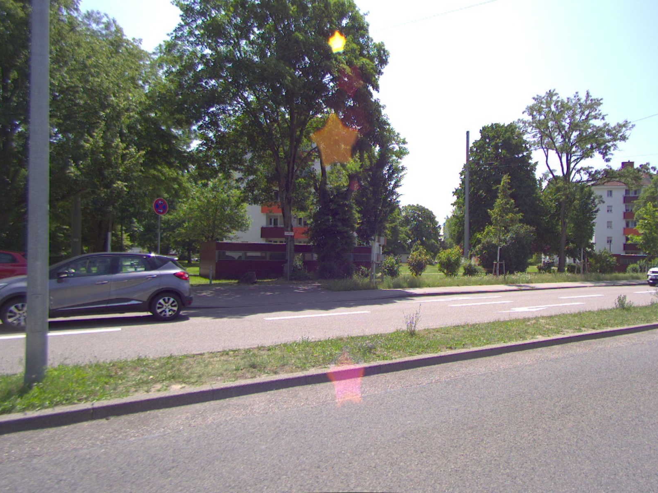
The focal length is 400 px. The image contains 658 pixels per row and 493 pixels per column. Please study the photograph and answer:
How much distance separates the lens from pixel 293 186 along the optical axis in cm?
2403

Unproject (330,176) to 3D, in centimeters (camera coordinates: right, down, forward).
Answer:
(14, -456, 2734)

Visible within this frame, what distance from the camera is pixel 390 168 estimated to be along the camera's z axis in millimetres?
19193

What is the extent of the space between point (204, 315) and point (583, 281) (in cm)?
2246

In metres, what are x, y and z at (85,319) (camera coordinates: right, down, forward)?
(-5.06, 1.46, 8.81)

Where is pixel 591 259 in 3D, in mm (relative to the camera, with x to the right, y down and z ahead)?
(27849, 1375, 41157)

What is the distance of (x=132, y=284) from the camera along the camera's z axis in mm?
9295

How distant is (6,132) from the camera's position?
17925mm

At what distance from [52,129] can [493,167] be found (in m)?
30.7

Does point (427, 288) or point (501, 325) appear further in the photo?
point (427, 288)

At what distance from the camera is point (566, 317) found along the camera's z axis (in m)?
8.42

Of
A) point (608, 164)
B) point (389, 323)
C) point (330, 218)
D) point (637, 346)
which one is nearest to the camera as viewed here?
point (637, 346)

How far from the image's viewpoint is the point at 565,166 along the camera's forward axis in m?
32.8

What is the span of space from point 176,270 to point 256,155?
15708 mm

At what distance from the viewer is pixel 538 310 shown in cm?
1032

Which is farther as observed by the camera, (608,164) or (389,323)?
(608,164)

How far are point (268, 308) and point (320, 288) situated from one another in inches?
235

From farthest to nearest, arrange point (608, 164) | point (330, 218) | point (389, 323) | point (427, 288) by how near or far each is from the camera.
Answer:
point (608, 164) > point (330, 218) > point (427, 288) > point (389, 323)

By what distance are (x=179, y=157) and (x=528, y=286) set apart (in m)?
17.9

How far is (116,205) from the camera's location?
13.9 metres

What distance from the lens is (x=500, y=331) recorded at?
6.72 meters

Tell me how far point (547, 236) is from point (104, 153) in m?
37.4

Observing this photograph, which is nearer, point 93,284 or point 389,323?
point 389,323
